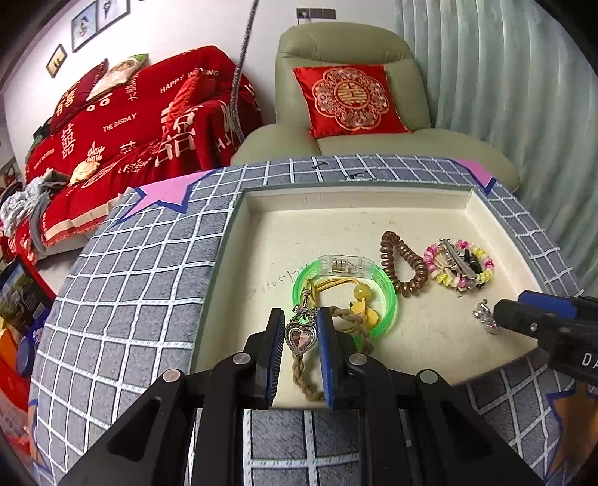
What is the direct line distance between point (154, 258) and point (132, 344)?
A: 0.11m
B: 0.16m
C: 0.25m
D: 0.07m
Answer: A
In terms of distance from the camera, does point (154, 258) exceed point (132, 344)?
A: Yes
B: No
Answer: A
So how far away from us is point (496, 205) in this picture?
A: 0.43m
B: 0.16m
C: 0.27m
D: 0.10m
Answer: C
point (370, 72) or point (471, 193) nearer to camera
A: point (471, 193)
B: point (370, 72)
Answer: A
